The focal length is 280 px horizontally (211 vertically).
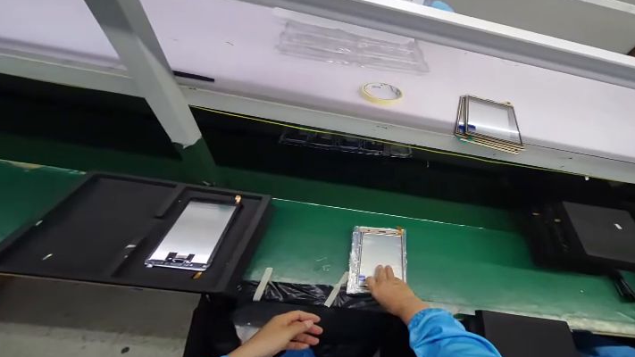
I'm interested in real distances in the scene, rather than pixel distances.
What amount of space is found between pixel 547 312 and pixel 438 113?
0.806m

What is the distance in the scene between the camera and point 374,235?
77.4 centimetres

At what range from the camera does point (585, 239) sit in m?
0.632

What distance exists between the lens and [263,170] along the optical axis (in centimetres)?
105.9

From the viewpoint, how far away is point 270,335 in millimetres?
477

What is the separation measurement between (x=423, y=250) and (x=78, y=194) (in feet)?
3.069

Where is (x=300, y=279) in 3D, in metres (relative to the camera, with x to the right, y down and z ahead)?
(-0.037, 0.341, 0.751)

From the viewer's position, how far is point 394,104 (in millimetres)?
540

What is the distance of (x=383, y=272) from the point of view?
2.217ft

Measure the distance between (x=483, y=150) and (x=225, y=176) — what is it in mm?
796

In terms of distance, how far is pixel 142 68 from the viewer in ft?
1.469

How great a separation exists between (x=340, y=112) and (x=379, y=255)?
50.6 centimetres

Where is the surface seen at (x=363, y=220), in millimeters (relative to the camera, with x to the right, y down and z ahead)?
(149, 178, 875)

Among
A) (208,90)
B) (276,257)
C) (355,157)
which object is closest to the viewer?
(208,90)

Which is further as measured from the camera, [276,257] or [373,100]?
[276,257]

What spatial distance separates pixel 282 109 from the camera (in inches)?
20.59

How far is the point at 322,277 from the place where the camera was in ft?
2.462

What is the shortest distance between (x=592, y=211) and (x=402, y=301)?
689mm

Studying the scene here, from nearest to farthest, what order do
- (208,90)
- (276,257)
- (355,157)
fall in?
(208,90) → (276,257) → (355,157)

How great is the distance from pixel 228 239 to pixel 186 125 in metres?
0.353

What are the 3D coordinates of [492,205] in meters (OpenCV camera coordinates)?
(0.712, 0.152, 1.028)

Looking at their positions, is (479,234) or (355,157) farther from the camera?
(355,157)
